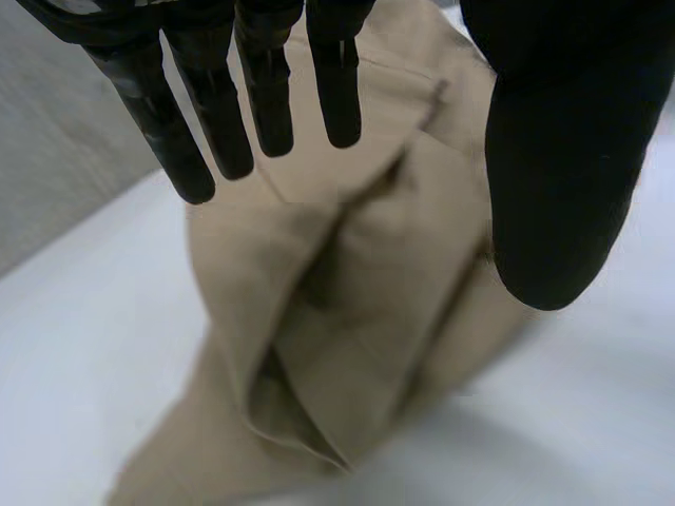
the spot at (66, 429) depth (from camera) (cm)	32.9
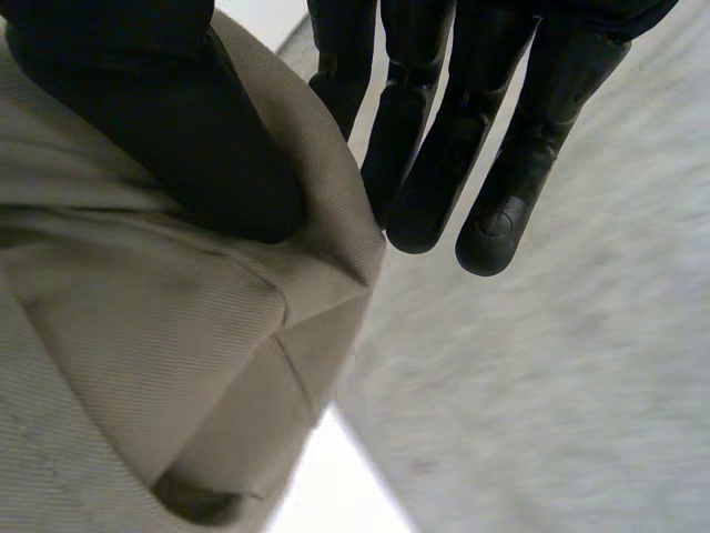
the spot at (422, 301) depth (from camera) (cm)	69.6
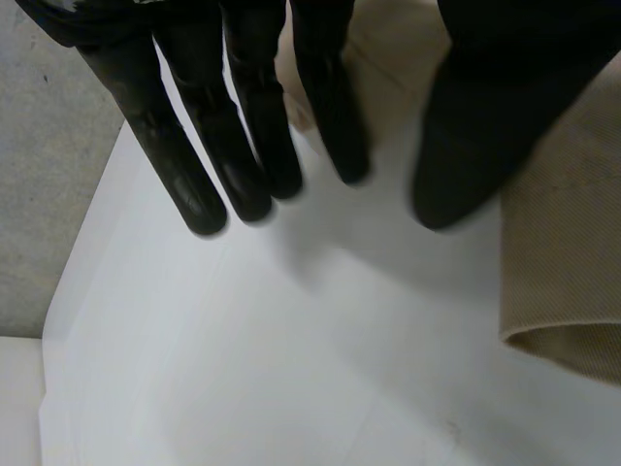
the spot at (127, 149) depth (from camera) (cm)	48.8
